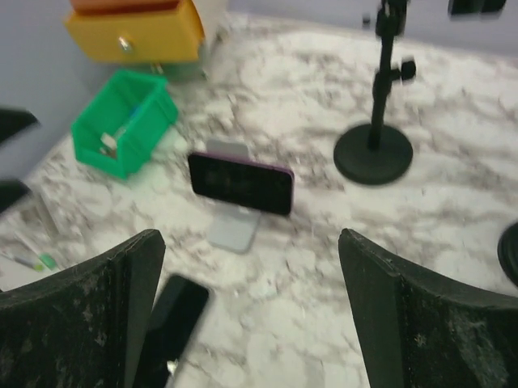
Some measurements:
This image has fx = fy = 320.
[request] Describe the purple phone's position with the gripper's fingertips as the reference point: three values x, y, z in centimeters, camera axes x right, y down, z forward.
[reply] (-1.6, -3.7, 25.1)
